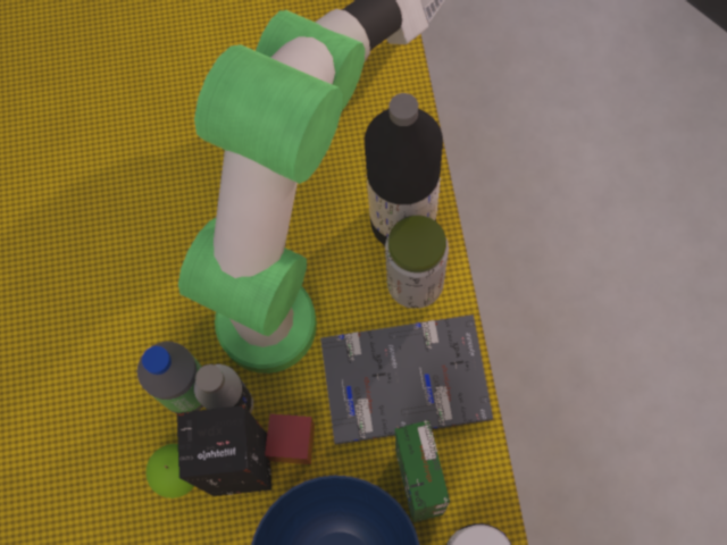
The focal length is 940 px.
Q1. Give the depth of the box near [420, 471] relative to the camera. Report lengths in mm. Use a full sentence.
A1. Measured from the camera, the box near [420, 471] is 981 mm away.

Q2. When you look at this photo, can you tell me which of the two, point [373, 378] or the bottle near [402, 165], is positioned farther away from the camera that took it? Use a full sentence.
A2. Between the bottle near [402, 165] and point [373, 378], the one that lies farther from the camera is point [373, 378].

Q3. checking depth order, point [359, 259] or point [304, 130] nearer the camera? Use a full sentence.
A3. Between point [304, 130] and point [359, 259], the nearer to the camera turns out to be point [304, 130].

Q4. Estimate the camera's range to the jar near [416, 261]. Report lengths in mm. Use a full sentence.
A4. The depth of the jar near [416, 261] is 1079 mm.

